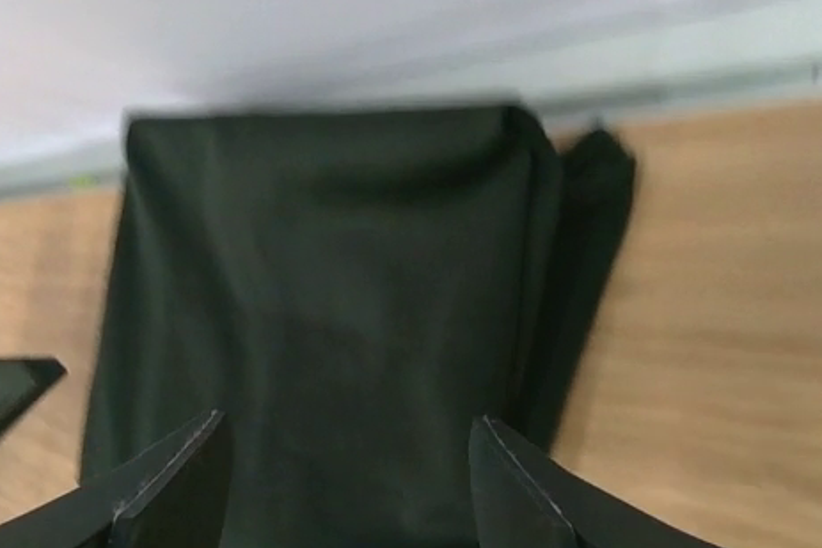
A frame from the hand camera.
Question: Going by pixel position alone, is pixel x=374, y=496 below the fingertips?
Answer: Yes.

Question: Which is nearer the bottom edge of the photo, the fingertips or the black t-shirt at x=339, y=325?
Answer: The fingertips.

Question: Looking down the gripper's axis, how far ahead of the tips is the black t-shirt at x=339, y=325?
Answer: Around 3.3 in.

